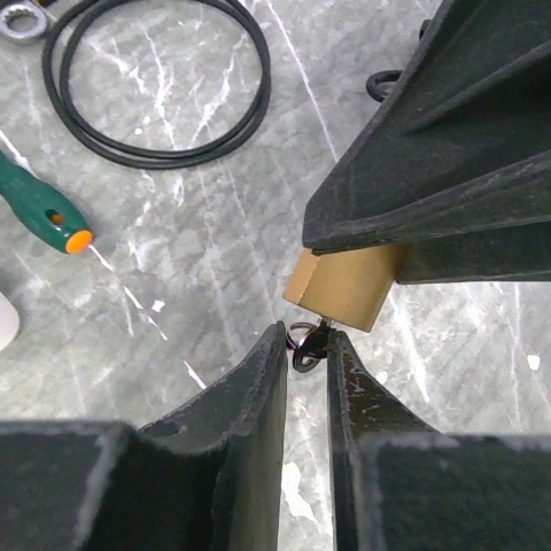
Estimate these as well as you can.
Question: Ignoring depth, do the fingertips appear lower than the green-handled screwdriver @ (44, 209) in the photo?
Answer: yes

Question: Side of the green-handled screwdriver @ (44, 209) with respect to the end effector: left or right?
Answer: left

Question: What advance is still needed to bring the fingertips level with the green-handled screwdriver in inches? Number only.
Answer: 4.7

